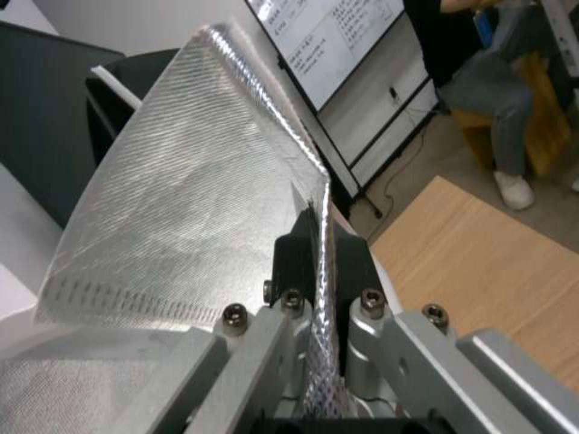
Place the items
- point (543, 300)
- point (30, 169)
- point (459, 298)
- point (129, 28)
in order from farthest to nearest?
point (129, 28), point (30, 169), point (459, 298), point (543, 300)

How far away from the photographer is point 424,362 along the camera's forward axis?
0.071m

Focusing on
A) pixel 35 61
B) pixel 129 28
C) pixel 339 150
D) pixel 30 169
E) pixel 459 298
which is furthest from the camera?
pixel 339 150

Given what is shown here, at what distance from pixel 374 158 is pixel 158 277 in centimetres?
287.8

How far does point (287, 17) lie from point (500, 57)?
147.7cm

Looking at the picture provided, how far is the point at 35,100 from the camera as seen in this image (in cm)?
74.5

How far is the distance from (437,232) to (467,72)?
1132 millimetres

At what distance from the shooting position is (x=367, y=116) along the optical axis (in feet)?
9.056

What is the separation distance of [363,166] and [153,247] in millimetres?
2849

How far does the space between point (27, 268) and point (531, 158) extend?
2035 mm

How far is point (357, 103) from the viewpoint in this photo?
8.937 feet

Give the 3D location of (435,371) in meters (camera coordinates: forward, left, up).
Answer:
(0.068, -0.034, -0.027)

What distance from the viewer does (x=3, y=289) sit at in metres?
0.690

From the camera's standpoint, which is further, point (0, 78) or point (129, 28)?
point (129, 28)

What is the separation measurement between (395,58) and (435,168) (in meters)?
0.901

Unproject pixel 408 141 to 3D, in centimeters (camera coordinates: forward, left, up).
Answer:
(286.9, -115.1, 56.2)

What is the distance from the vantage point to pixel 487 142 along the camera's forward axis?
1.737 m

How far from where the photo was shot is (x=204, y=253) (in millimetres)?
173

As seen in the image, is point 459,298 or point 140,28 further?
point 140,28

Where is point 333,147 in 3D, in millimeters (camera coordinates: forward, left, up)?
(2735, -398, 495)

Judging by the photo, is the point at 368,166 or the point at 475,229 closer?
the point at 475,229

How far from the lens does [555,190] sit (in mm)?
1360

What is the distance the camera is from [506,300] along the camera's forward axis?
37.5 cm
